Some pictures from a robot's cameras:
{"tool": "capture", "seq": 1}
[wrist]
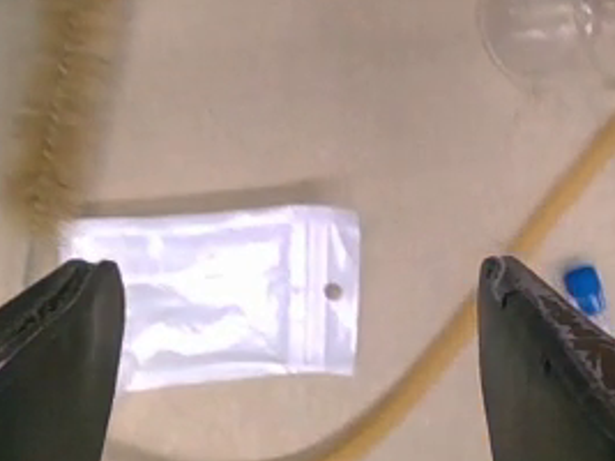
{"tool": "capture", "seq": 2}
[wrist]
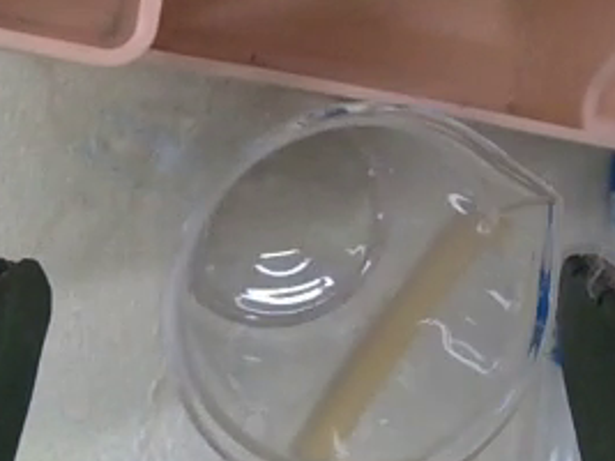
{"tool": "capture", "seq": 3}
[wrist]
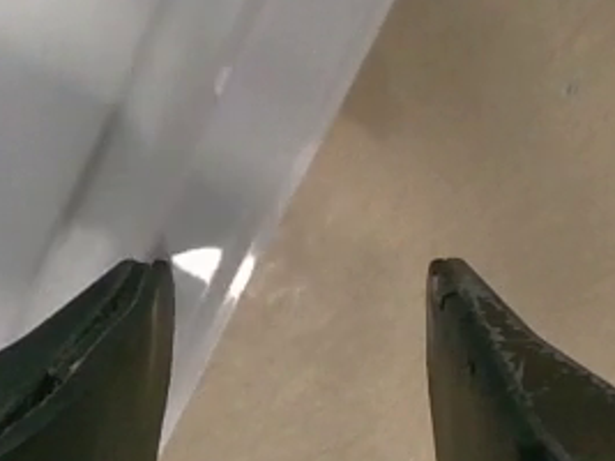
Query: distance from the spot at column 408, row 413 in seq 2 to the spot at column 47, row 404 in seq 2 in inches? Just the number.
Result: 3.0
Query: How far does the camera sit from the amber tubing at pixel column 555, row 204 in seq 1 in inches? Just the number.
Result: 14.7
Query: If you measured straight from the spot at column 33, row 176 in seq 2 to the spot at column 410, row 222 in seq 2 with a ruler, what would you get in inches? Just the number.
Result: 3.1
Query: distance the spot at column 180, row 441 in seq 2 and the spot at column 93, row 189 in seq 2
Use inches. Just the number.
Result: 2.2
